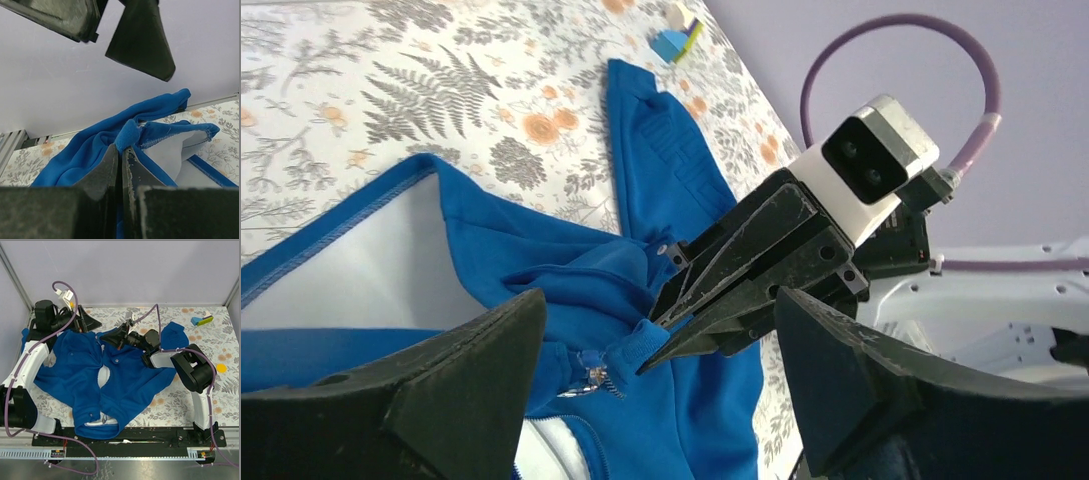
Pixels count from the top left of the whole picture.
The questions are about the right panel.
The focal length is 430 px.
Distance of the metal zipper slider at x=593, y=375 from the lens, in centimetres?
19.4 centimetres

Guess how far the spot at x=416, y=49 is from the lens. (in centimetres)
43.5 centimetres

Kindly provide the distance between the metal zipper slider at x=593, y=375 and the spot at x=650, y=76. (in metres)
0.527 metres

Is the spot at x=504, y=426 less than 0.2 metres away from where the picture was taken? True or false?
True

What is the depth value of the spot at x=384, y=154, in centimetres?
38.2 centimetres

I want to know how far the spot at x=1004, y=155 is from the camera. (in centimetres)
68.1 centimetres

